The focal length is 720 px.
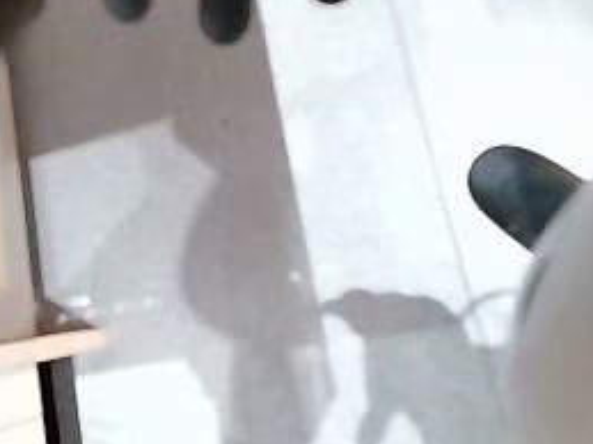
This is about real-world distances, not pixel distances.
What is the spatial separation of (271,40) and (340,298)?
24.4 cm

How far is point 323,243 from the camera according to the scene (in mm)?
662

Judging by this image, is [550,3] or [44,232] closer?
[550,3]

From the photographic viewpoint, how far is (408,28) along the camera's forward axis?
0.655 meters

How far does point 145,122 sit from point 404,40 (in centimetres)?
24.9

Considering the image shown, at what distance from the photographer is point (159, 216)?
696 mm

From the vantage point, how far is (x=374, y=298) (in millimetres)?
652

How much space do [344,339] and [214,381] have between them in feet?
0.417

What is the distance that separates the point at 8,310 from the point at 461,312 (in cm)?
38.5

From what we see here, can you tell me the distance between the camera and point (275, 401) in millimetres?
666

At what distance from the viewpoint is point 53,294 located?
2.366 feet

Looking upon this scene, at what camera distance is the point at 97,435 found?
2.315 feet

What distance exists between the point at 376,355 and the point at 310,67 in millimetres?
259

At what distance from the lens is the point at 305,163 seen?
2.190ft

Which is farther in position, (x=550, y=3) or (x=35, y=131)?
(x=35, y=131)

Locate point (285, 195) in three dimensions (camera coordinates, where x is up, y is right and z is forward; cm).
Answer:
(2.4, -1.1, 67.1)

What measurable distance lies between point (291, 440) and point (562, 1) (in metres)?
0.426

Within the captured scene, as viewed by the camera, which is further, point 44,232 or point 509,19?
point 44,232

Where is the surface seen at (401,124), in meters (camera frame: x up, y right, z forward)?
(0.084, 0.086, 0.653)

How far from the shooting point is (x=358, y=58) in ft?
2.174

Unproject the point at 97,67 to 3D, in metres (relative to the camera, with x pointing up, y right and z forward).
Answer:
(0.160, -0.202, 0.718)
